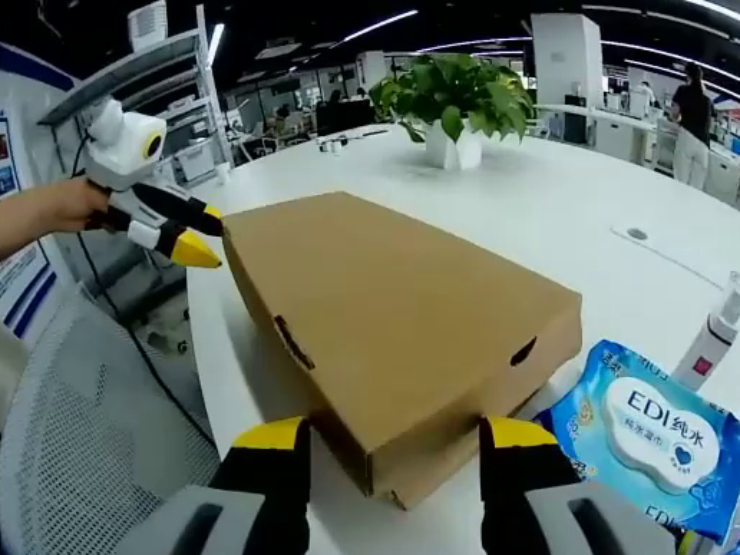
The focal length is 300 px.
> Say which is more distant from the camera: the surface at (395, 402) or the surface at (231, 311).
the surface at (231, 311)
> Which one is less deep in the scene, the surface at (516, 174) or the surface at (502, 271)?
the surface at (502, 271)
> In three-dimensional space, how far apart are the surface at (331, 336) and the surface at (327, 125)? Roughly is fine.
118 inches
